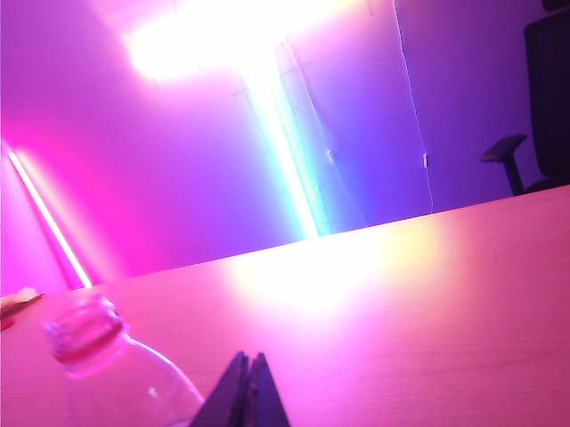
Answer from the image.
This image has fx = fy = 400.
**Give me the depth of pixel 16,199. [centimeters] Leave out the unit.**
228.8

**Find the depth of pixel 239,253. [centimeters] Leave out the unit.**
224.3

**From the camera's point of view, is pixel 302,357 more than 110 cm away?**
no

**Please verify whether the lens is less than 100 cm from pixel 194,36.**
no

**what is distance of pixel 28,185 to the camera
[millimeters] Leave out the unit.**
2380

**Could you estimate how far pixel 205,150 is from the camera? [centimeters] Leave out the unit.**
205.8

